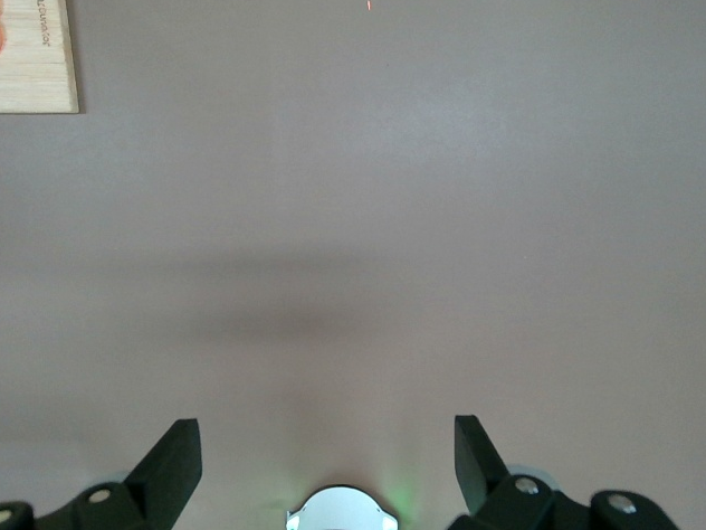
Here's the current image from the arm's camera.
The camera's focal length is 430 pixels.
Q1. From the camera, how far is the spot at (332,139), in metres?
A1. Roughly 0.614 metres.

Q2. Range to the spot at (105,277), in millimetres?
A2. The spot at (105,277) sits about 671 millimetres away.

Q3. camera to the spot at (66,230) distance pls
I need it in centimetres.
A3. 66.0 centimetres, roughly.

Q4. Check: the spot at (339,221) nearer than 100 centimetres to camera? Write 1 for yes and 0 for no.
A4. 1

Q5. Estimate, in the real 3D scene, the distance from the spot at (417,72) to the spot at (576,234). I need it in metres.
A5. Roughly 0.324 metres.

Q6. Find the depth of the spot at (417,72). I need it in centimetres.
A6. Around 59.1 centimetres.

